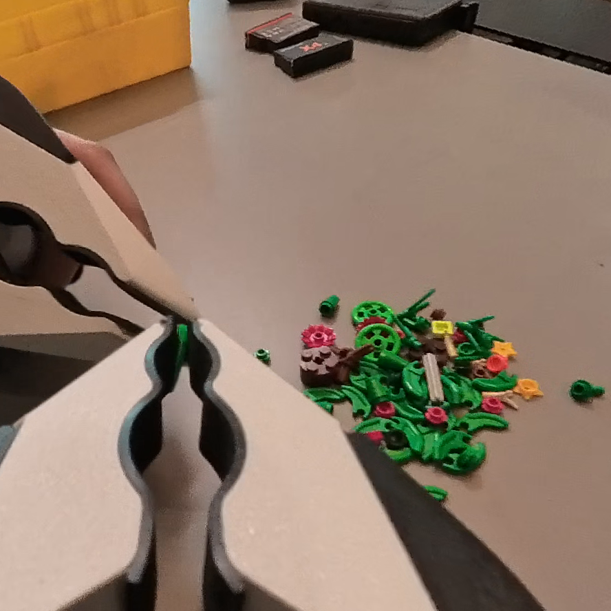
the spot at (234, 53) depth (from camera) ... 54.4 cm
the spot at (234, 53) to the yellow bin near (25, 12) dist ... 19.2 cm
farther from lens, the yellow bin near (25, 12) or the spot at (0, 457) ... The yellow bin near (25, 12)
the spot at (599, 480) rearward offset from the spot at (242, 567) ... 14.6 cm
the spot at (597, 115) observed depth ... 41.1 cm
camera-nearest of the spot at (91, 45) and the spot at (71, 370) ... The spot at (71, 370)
